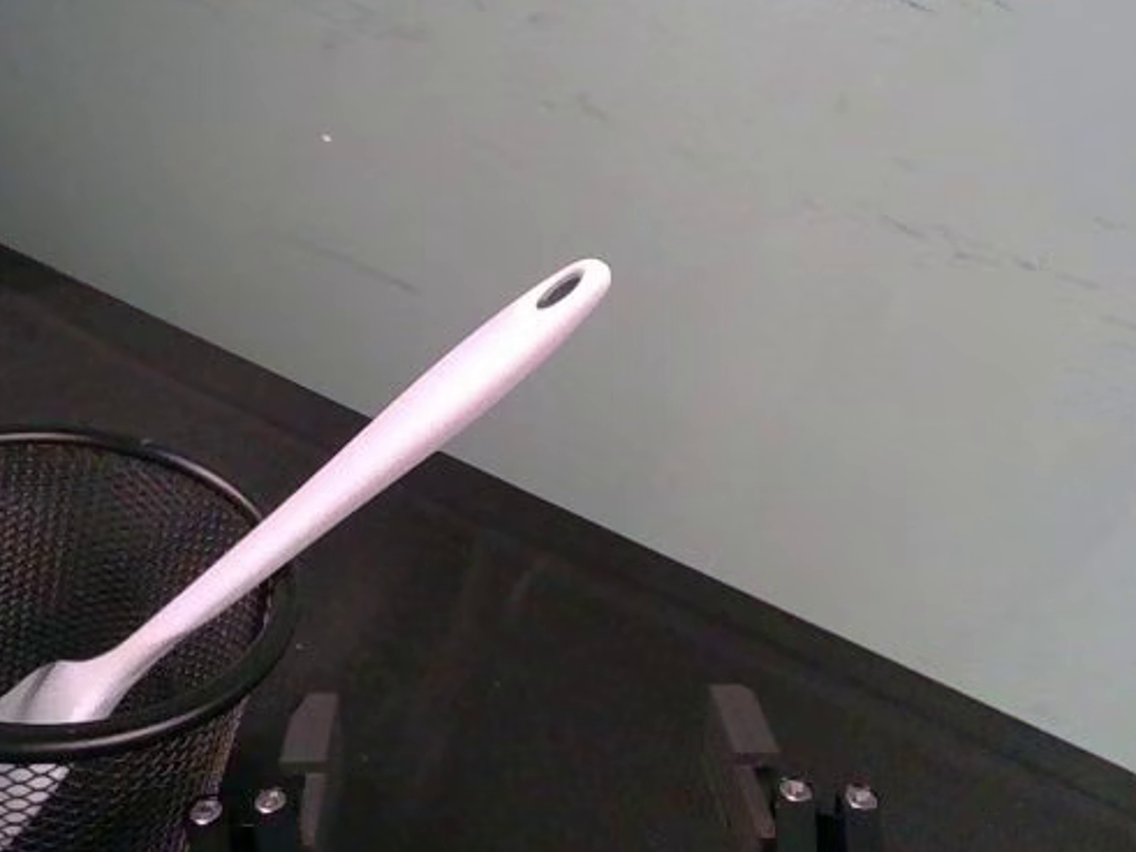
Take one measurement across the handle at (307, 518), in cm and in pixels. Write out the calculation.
Actual size ≈ 12.9 cm
Endpoints: (130, 670), (605, 264)
Size in the image = √((605 − 130)² + (670 − 264)²) = 625 px
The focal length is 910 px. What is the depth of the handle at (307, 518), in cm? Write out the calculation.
Distance from the camera = focal length × actual size / size in the image = 910 × 12.9 / 625 = 18.8 cm
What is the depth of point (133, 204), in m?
0.815
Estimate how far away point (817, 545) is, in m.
0.738
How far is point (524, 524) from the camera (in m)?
0.408
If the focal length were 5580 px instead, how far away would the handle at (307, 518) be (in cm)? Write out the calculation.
Distance from the camera = focal length × actual size / size in the image = 5580 × 12.9 / 625 = 115.2 cm
